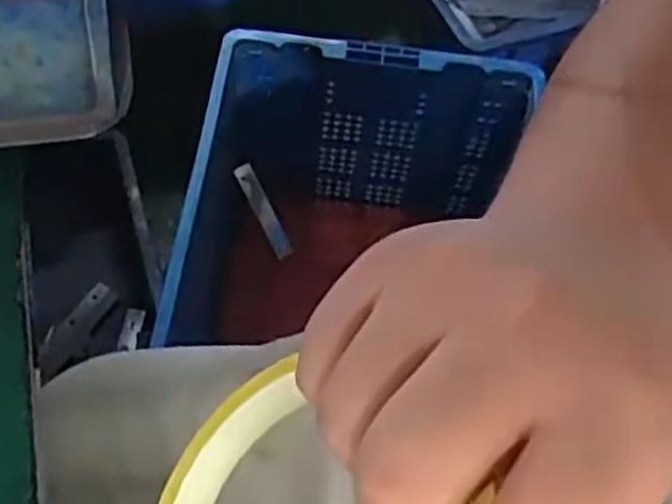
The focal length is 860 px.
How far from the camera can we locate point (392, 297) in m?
0.197

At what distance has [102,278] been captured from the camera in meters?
1.240

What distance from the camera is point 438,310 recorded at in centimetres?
18.9

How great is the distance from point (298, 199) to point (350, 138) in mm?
122

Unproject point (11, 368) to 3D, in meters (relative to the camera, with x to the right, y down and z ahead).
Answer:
(-0.143, 0.051, 0.369)

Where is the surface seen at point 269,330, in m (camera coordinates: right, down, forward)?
(-0.099, 0.113, 1.251)

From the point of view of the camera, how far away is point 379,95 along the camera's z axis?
1106 mm

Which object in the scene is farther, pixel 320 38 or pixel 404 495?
pixel 320 38

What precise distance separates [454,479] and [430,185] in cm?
106.5

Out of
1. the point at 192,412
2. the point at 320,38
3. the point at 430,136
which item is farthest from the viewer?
the point at 430,136

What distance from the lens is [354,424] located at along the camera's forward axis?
0.622ft

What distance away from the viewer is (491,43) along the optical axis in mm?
1392

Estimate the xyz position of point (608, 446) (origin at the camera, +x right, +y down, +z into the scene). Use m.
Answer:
(0.051, 0.037, 0.169)

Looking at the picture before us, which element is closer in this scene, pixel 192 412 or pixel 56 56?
pixel 56 56

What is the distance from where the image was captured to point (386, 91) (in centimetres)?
110.0

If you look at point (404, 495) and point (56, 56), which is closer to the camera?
point (404, 495)

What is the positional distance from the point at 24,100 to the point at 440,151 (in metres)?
0.837

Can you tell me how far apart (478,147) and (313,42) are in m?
0.274

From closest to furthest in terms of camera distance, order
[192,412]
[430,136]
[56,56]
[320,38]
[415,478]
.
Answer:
[415,478], [56,56], [192,412], [320,38], [430,136]

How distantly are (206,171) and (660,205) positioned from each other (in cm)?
90.5

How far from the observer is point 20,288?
388 millimetres

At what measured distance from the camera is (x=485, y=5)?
1448mm

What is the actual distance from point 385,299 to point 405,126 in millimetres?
966
